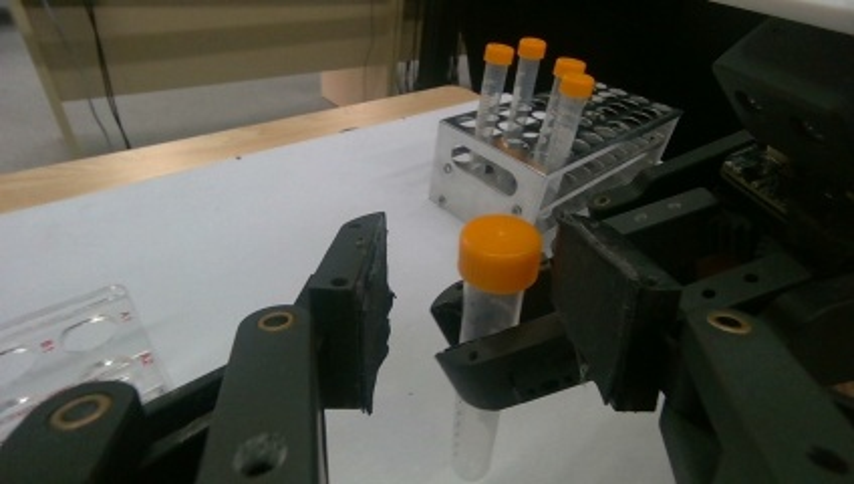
What's the range from the camera to the orange cap at (500, 238)? Answer in millimeters.
Answer: ~93 mm
How much jaw opening does the orange cap at (500, 238) require? Answer in millimeters.
Answer: ~16 mm
